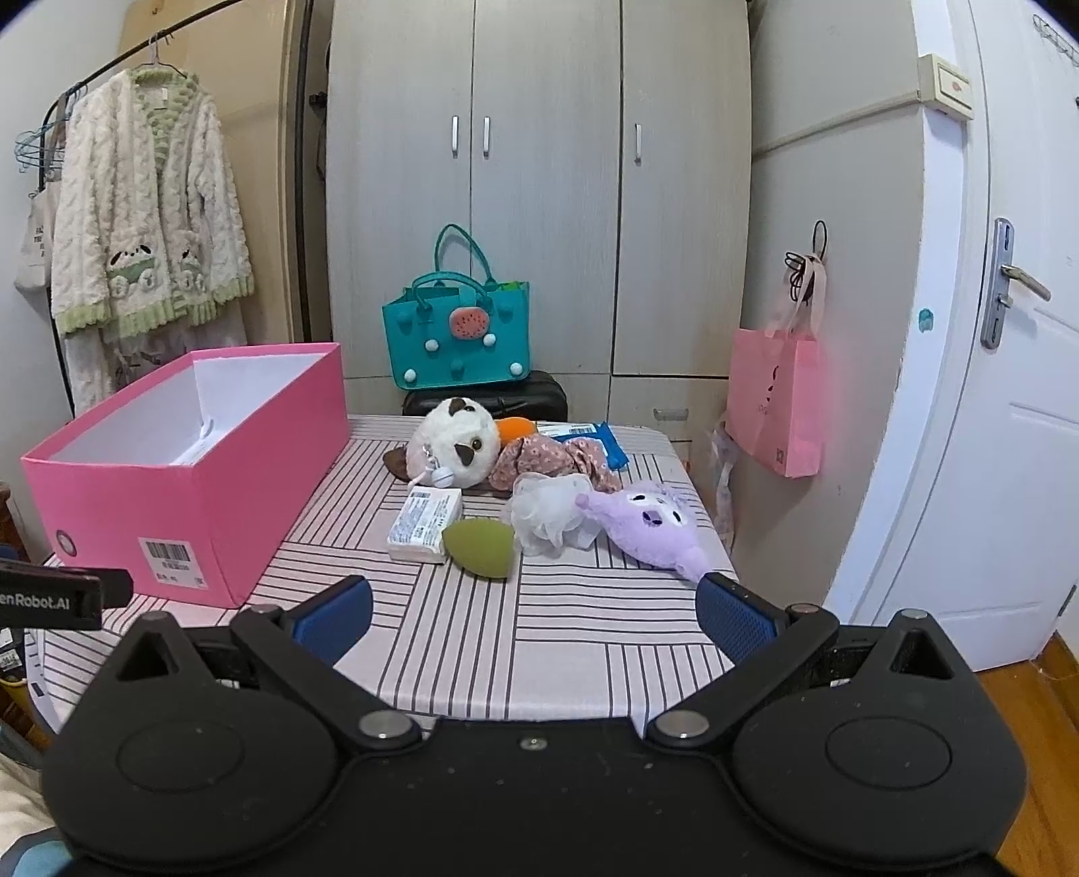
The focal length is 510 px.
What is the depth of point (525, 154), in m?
1.020
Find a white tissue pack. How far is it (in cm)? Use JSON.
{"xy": [425, 523], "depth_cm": 36.5}
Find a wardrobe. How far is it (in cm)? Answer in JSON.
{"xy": [540, 169], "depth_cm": 103.8}
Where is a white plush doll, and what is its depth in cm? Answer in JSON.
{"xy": [456, 449], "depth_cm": 41.2}
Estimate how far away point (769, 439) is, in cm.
94.7
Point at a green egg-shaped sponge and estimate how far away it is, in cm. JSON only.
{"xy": [483, 547], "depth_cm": 33.5}
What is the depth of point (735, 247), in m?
1.144
